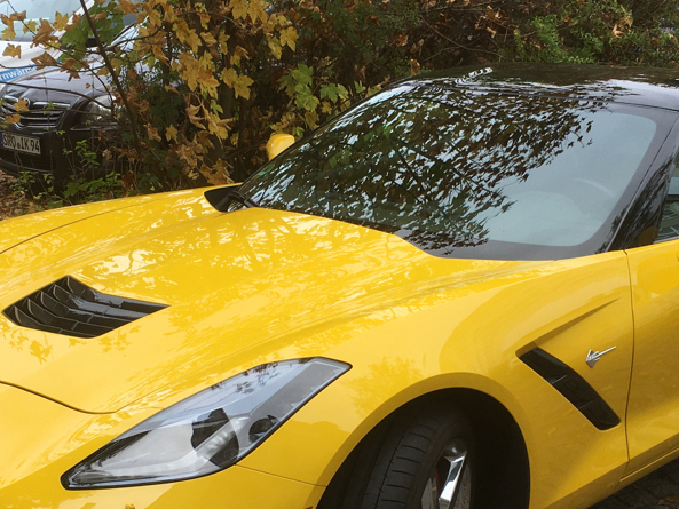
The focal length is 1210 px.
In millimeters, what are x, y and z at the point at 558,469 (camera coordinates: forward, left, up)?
(3313, -605, -595)

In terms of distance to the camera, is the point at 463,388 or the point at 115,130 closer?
the point at 463,388

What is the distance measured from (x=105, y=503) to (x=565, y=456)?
1.35 meters

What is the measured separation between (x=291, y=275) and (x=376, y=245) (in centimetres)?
32

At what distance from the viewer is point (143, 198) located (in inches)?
181

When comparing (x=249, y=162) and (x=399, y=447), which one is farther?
(x=249, y=162)

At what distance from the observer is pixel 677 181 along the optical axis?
3887 mm

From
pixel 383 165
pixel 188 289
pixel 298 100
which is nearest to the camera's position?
pixel 188 289

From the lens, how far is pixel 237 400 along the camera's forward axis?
275 cm

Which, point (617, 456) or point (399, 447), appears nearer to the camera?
point (399, 447)

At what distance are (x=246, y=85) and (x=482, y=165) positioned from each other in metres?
2.88

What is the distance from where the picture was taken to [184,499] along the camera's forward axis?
2.57 metres

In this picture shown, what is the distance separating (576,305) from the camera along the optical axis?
3.38 m

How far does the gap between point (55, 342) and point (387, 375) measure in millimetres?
894

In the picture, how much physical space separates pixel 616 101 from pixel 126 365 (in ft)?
6.67

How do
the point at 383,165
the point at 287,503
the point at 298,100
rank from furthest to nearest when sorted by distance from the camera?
1. the point at 298,100
2. the point at 383,165
3. the point at 287,503

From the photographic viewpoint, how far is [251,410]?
2720 millimetres

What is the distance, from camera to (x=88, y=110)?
8.48 meters

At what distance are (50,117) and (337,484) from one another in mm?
6675

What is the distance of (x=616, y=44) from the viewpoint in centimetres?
881

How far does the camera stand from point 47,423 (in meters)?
2.79

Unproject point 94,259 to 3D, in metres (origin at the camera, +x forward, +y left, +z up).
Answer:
(3.75, 0.76, -0.02)

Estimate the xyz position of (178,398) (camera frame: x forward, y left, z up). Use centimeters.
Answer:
(277, 37, -33)
